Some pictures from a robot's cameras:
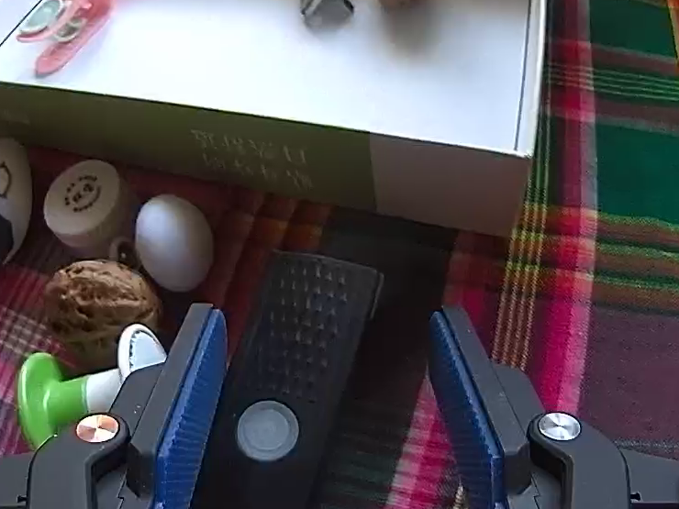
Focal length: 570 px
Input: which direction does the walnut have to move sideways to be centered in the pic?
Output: right
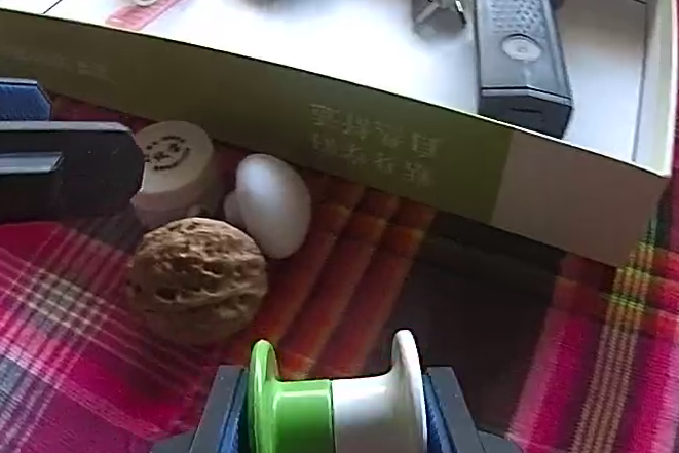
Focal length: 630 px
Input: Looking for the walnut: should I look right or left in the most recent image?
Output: left
